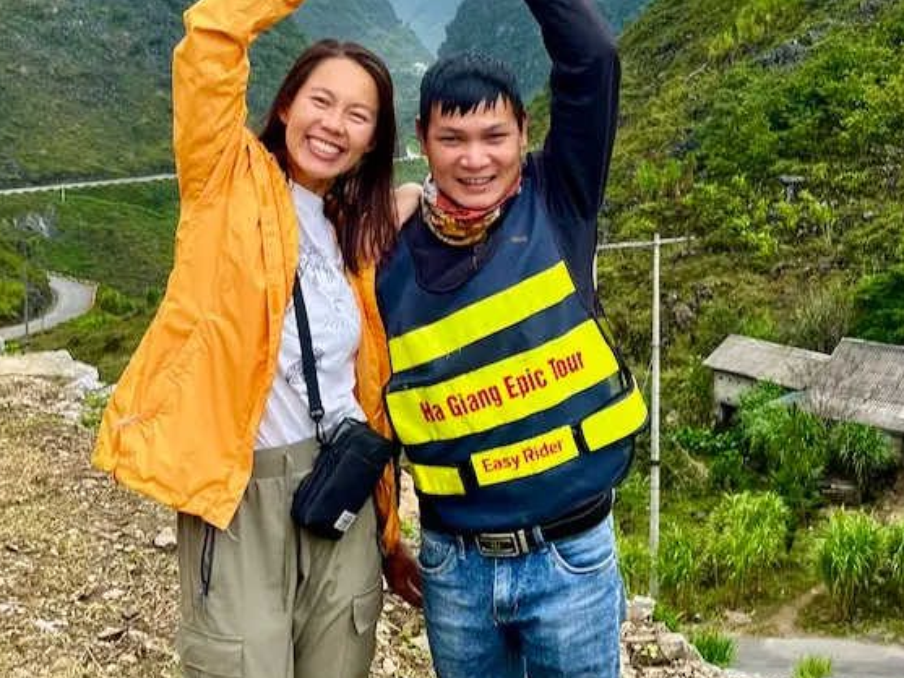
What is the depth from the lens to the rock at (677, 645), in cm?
458.2
